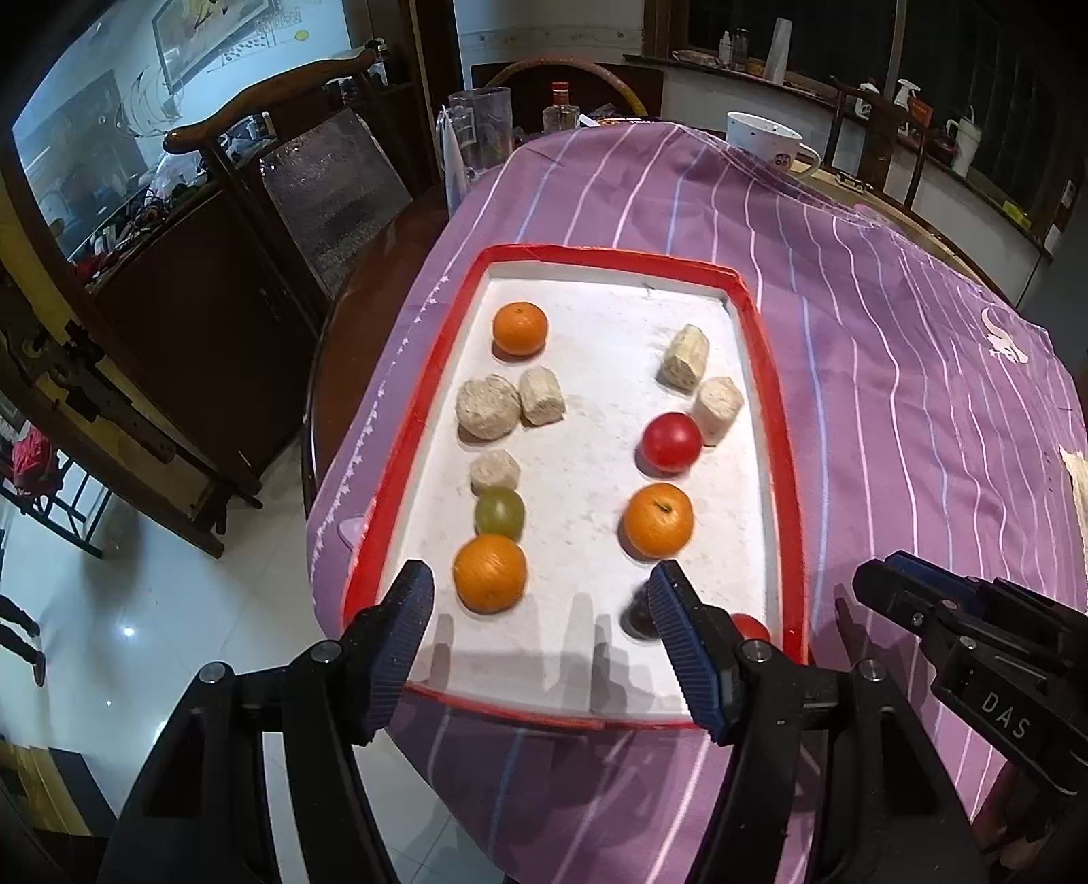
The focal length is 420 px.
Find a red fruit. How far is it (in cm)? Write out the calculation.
Pixel: (670, 446)
Endpoints: (658, 469), (686, 414)
Size in the image = √((686 − 658)² + (469 − 414)²) = 62 px
True size ≈ 3.3 cm
Distance from the camera = focal length × true size ÷ size in the image = 420 × 3.3 ÷ 62 = 22.4 cm
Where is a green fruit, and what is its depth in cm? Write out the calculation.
Pixel: (500, 511)
Endpoints: (475, 508), (524, 516)
Size in the image = √((524 − 475)² + (516 − 508)²) = 50 px
True size ≈ 2.4 cm
Distance from the camera = focal length × true size ÷ size in the image = 420 × 2.4 ÷ 50 = 20.2 cm
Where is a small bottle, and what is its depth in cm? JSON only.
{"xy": [561, 115], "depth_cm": 49.2}
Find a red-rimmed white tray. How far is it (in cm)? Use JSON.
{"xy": [557, 658], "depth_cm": 17.9}
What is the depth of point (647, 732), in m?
0.159
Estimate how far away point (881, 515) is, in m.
0.201
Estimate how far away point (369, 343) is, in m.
0.337
